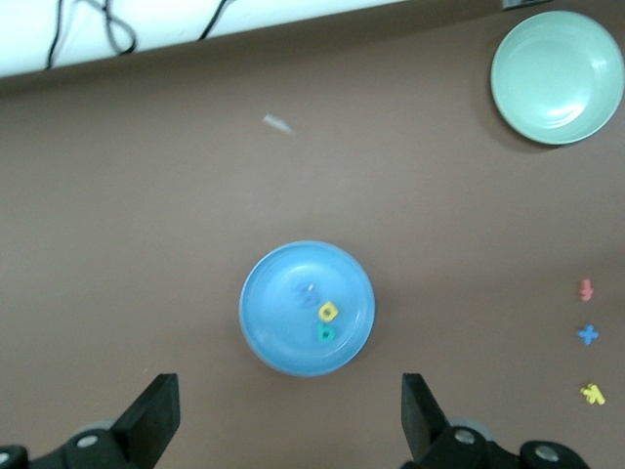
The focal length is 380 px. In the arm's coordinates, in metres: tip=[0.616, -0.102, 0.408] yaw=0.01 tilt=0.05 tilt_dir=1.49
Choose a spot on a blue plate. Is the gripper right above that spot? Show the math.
Blue plate: pixel (303, 276)
Where the gripper would land: (308, 270)
Error right in the image ≈ -0.008 m
Error up in the image ≈ -0.008 m
Image right, in the arm's axes = (cos(yaw), sin(yaw)) = (cos(0.01), sin(0.01)) = (1.000, 0.010)
Image up, in the arm's axes = (-sin(yaw), cos(yaw)) = (-0.010, 1.000)
Move = error right · image right + error up · image up = -0.008 · (1.000, 0.010) + (-0.008) · (-0.010, 1.000) = (-0.008, -0.008) m
New position = tip + move = (0.616, -0.102) + (-0.008, -0.008) = (0.608, -0.110) m
Distance to move = √((-0.008)² + (-0.008)²) = 0.011 m
Lined up (within 0.02 m)? 0.011 < 0.02, so yes
